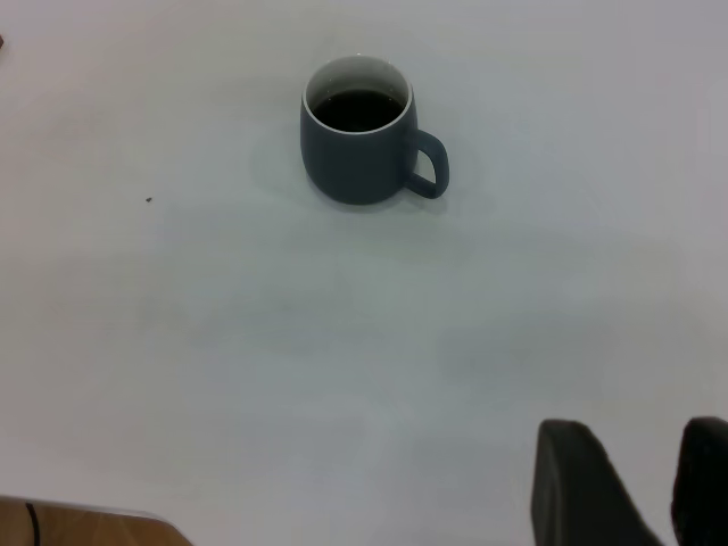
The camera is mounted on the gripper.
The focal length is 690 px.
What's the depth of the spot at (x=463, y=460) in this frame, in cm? about 47.2 cm
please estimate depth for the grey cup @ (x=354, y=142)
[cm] about 50.2 cm
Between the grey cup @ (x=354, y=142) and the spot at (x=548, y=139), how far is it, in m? about 0.203 m
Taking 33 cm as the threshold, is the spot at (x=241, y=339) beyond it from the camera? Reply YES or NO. YES
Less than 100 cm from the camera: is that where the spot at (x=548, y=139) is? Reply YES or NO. YES
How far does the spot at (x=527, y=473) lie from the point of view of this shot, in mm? about 468 mm
